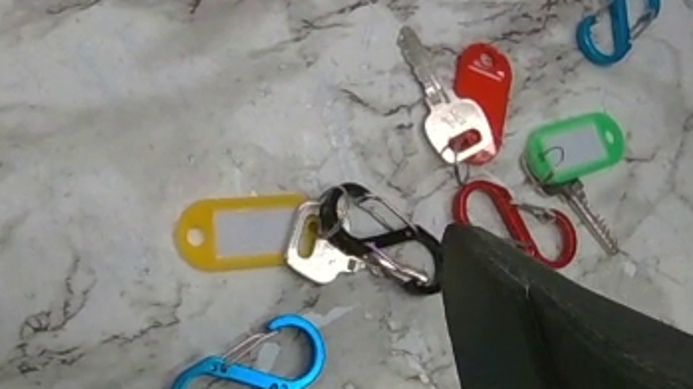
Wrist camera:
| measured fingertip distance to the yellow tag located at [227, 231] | 9.5 cm |
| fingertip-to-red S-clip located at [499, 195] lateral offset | 9.6 cm right |
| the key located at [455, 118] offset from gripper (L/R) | 8.1 cm right |
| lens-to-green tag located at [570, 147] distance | 29.8 cm |
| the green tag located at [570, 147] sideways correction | 13.0 cm right |
